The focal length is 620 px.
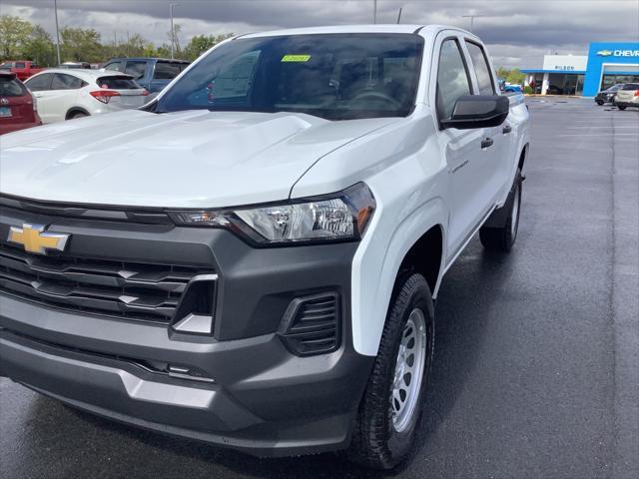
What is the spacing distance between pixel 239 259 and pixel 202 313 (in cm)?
23

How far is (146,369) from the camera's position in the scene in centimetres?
208

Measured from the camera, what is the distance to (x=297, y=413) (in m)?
2.06

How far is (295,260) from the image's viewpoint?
200cm

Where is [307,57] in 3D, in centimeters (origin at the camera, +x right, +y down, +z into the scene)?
(-8, -111, 376)

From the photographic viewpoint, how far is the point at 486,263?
18.8 feet

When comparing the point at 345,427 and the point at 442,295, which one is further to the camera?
the point at 442,295

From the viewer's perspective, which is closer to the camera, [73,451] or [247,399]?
[247,399]

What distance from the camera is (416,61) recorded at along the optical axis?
3.42 metres

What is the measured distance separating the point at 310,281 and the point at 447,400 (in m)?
1.66

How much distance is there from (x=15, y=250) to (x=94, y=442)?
3.65ft

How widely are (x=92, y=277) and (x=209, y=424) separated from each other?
2.11 feet

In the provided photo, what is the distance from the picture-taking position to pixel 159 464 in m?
2.79

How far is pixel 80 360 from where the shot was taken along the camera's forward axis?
7.06 ft

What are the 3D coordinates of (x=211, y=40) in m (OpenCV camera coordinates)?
(-12.58, -23.14, 71.50)

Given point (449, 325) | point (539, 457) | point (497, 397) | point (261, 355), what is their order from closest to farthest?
point (261, 355) → point (539, 457) → point (497, 397) → point (449, 325)

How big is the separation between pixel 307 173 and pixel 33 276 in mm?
1103

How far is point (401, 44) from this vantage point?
356 cm

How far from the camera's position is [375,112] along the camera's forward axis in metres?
3.24

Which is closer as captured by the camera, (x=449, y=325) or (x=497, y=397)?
(x=497, y=397)

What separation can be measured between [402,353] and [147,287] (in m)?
1.17

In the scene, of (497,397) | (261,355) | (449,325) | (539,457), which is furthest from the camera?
(449,325)

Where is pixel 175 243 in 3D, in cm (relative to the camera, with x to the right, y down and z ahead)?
(-46, 1, 198)
